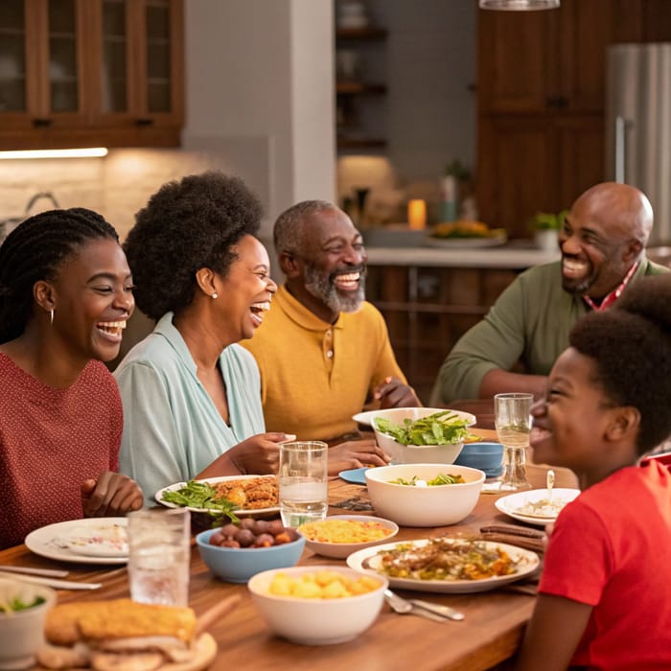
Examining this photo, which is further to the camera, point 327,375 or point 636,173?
point 636,173

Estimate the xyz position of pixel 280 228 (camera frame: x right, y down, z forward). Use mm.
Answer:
(-159, -307, 3605)

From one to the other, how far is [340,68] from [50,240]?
695 cm

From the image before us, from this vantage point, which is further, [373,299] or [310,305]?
[373,299]

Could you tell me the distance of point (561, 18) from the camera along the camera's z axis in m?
7.94

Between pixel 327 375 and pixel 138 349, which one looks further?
pixel 327 375

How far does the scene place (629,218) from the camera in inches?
148

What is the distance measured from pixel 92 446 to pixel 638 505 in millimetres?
1122

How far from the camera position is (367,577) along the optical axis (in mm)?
1689

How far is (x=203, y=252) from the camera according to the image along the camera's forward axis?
2.83 metres

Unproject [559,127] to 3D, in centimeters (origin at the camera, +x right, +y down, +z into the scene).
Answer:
(144, -134, 807)

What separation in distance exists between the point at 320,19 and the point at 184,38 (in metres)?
0.70

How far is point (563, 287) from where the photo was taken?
384 cm

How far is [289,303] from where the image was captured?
3547 mm

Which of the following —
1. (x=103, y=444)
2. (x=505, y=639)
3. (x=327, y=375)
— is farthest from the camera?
(x=327, y=375)

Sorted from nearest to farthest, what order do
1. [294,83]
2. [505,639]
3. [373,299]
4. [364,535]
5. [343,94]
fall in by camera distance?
[505,639] < [364,535] < [294,83] < [373,299] < [343,94]

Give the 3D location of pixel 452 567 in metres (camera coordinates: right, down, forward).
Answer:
(0.17, 0.35, 1.86)

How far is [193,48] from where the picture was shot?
616 cm

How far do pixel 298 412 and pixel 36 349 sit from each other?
1193 millimetres

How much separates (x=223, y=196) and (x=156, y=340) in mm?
395

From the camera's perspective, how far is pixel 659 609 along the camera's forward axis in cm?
174

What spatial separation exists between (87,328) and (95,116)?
3.72m

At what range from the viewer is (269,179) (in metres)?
5.98
